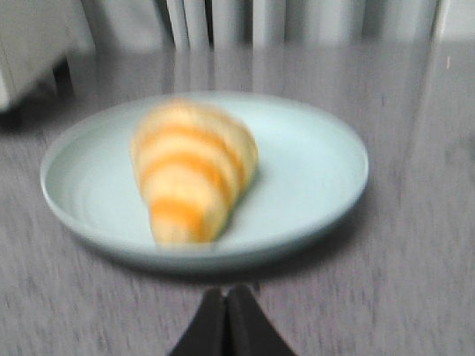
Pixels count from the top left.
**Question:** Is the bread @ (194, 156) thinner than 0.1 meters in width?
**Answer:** yes

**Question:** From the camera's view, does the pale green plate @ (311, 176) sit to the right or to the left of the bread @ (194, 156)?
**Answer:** right

